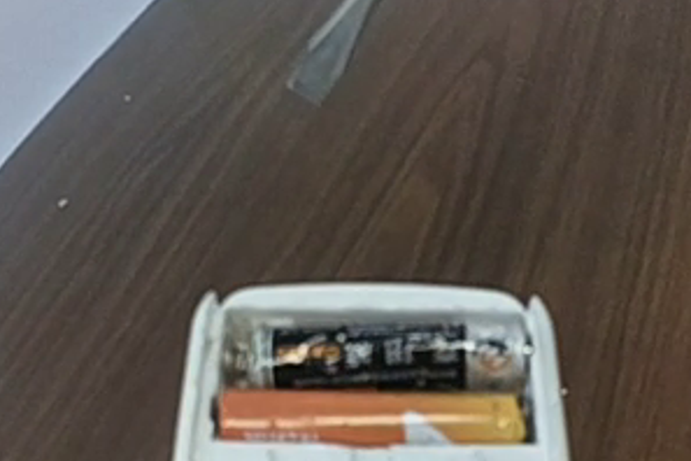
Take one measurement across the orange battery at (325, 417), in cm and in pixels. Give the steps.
Physical size ≈ 4.2 cm
Opposite edges: (219, 417), (522, 417)
Size in the image = 522 - 219 = 303 px
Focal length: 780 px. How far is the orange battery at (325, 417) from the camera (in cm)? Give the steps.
Depth = focal length * physical size / size in the image = 780 * 4.2 / 303 = 10.8 cm
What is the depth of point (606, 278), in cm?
22.5
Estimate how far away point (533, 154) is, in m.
0.279
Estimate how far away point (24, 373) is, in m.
0.347
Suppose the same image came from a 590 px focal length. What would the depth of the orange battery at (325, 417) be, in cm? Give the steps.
Depth = focal length * physical size / size in the image = 590 * 4.2 / 303 = 8.2 cm
